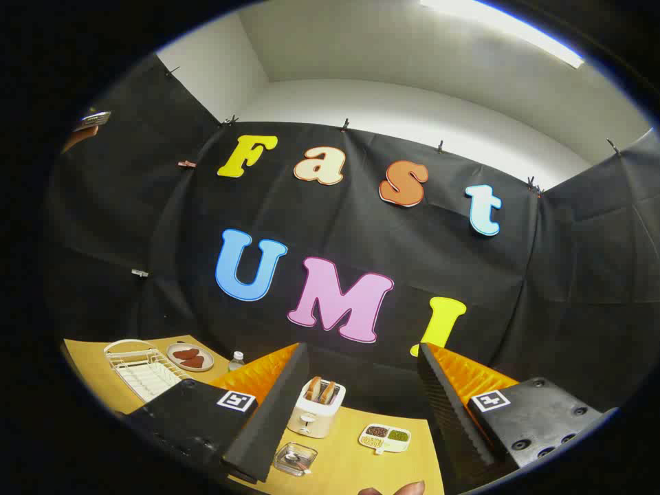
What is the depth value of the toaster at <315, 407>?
432 millimeters
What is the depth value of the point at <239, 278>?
885 millimeters
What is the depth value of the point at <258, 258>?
890 millimeters
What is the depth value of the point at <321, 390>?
538 millimeters
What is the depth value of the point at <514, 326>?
645 millimeters
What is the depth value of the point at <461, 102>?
987 millimeters
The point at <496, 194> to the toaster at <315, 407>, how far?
1157 millimeters
